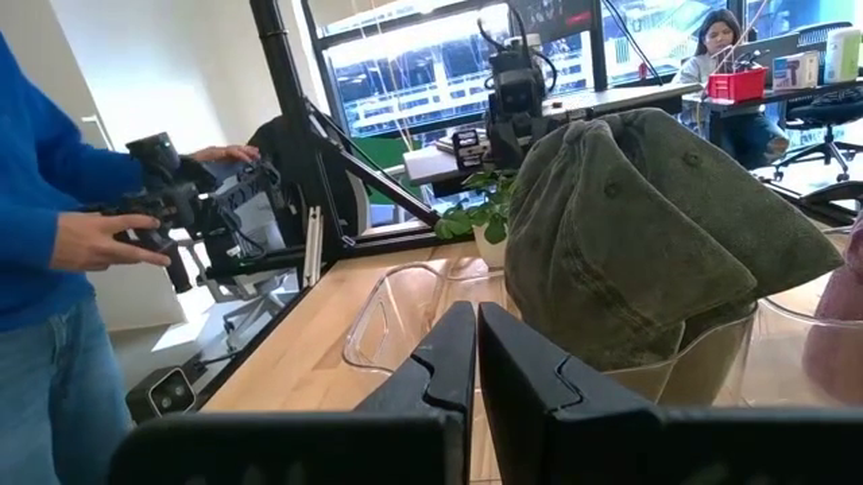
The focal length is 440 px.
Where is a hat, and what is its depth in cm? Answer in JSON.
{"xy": [647, 231], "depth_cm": 21.0}
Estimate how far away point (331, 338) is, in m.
0.547
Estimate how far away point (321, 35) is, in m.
4.116
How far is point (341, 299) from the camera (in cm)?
66.0
